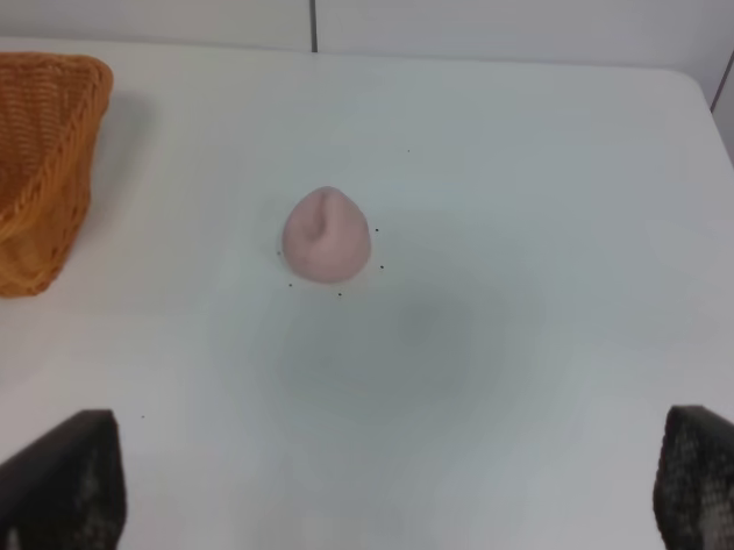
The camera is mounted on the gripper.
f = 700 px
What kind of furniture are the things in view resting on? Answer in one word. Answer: Table
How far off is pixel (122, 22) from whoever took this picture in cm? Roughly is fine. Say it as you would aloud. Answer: seventy centimetres
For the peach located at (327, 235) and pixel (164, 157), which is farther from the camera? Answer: pixel (164, 157)
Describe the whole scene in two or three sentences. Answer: A small, pale pink object with a rounded shape and a pointed top sits on a smooth white surface. Part of a brown wicker basket is visible at the left edge. Two dark, blurry gripper fingers show in the lower corners.
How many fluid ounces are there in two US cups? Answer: There are 16 US fluid ounces in two US cups.
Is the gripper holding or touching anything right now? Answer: No, the gripper is open and isn't holding anything.
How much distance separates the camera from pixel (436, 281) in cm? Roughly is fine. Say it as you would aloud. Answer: forty-eight centimetres
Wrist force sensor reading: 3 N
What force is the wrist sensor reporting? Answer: The wrist sensor is reporting a force of 3 N.
